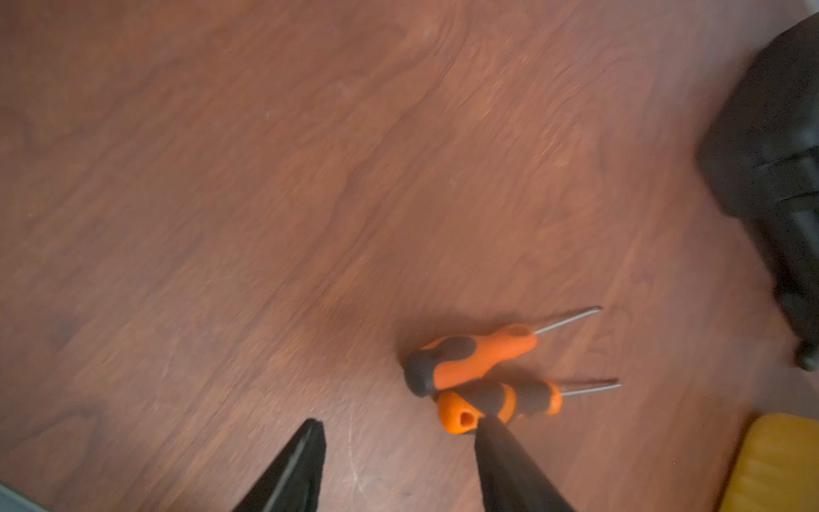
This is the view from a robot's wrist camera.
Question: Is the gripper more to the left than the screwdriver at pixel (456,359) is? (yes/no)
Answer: Yes

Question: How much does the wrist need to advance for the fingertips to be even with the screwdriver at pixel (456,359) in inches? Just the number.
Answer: 1.9

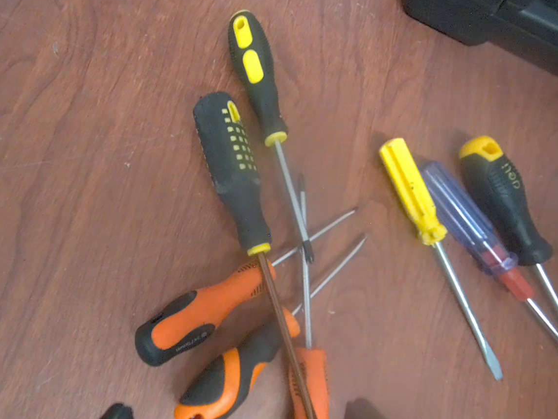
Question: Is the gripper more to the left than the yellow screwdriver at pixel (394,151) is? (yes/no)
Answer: Yes

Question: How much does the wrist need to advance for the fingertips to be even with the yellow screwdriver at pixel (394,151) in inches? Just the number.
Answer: 5.8

